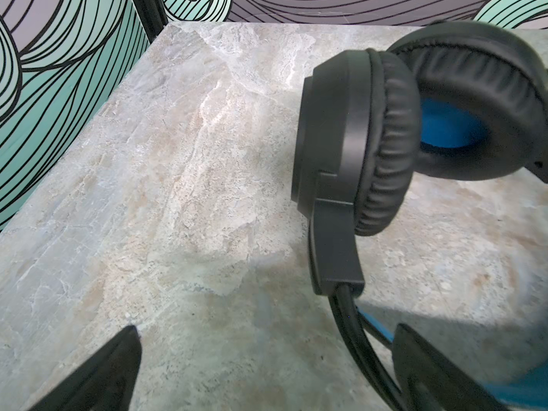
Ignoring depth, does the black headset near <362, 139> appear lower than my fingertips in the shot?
no
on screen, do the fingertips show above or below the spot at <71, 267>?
below
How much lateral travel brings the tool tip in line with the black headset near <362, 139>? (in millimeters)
right: 44 mm
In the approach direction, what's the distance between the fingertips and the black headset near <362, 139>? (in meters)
0.048 m
